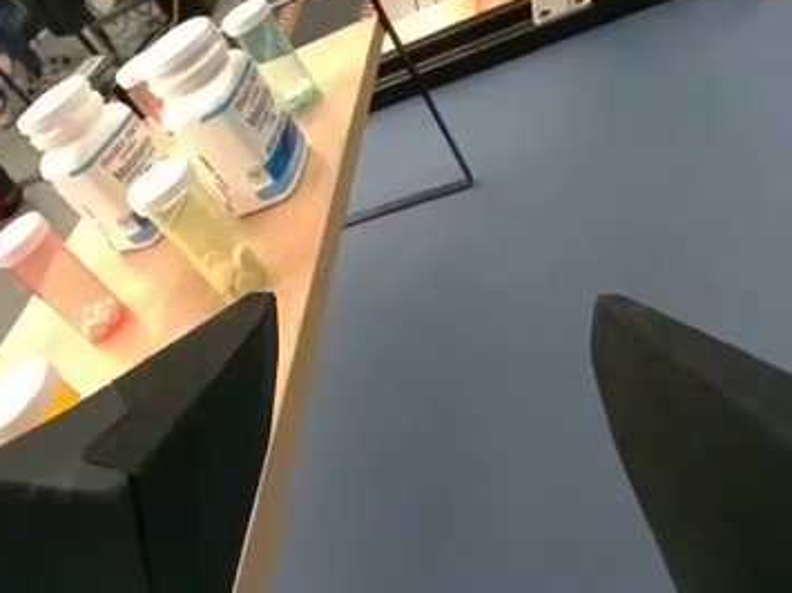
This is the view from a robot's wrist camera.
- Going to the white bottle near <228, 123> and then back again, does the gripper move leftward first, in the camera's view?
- yes
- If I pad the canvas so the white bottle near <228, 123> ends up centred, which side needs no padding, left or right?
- right
